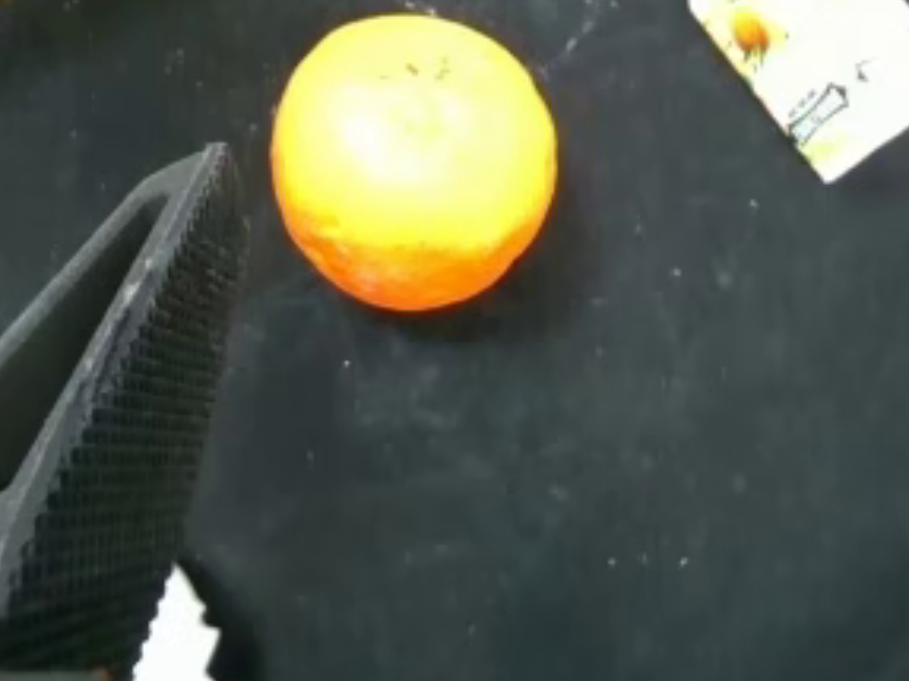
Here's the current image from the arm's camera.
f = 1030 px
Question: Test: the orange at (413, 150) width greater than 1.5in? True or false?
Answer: true

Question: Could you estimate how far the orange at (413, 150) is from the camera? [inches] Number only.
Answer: 9.1

